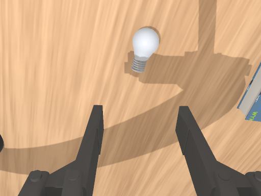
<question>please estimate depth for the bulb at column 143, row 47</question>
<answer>approximately 9.1 inches</answer>
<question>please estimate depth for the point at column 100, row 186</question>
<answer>approximately 16.3 inches</answer>
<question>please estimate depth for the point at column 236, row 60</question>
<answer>approximately 10.6 inches</answer>
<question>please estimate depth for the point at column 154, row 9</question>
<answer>approximately 9.3 inches</answer>
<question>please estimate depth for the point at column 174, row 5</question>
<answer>approximately 9.3 inches</answer>
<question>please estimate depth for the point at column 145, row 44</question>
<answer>approximately 9.0 inches</answer>
